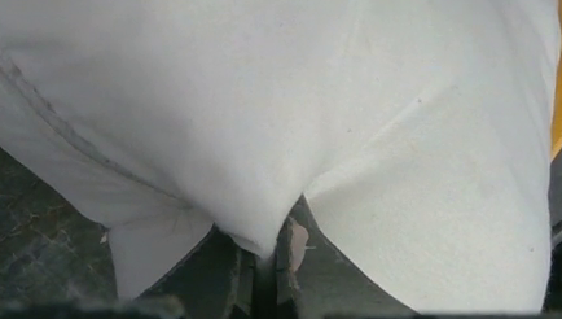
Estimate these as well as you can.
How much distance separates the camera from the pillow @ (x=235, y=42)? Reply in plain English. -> That's 12.8 cm.
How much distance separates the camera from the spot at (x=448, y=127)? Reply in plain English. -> That's 17.4 cm.
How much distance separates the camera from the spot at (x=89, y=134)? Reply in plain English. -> That's 13.4 cm.
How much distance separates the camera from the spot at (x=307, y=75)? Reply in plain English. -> That's 13.7 cm.
